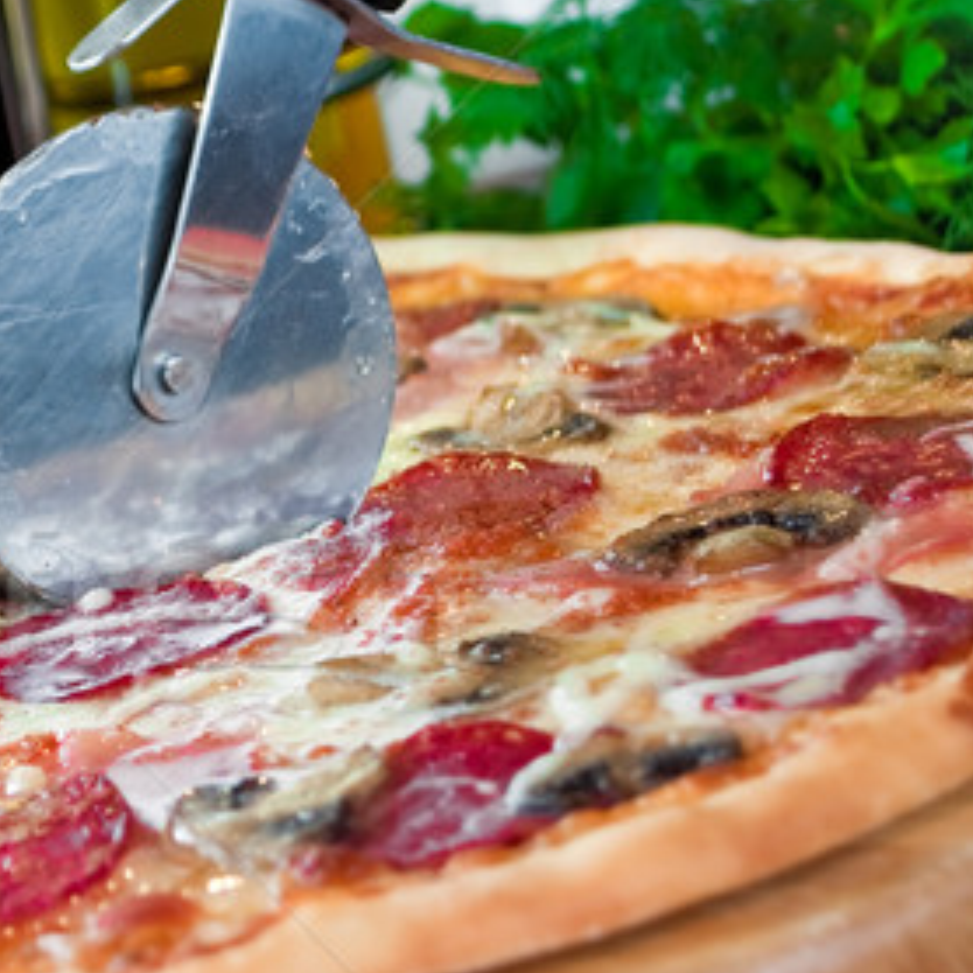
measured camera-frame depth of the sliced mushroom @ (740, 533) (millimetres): 552
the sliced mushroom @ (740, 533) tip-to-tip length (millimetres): 38
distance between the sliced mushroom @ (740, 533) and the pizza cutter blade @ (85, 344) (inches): 4
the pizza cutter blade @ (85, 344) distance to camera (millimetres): 584
